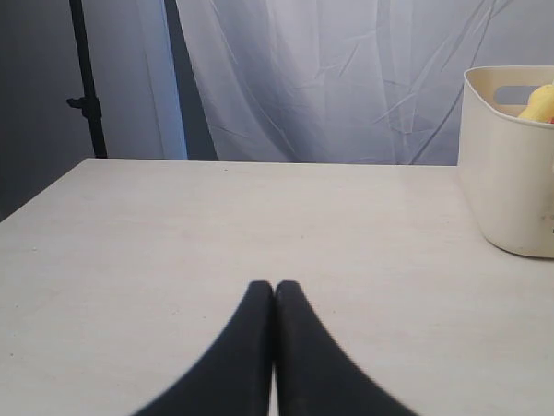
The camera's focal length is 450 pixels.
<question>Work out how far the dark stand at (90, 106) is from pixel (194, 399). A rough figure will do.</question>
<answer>Around 84cm.</answer>
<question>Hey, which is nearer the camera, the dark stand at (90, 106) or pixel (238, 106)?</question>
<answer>That would be the dark stand at (90, 106).</answer>
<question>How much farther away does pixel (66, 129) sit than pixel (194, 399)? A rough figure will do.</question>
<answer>104cm behind.</answer>
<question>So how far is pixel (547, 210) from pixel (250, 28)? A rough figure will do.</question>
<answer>It comes to 59cm.</answer>
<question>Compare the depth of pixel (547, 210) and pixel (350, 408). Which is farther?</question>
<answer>That would be pixel (547, 210).</answer>
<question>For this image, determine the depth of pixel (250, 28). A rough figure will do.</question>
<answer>Estimated at 81cm.</answer>
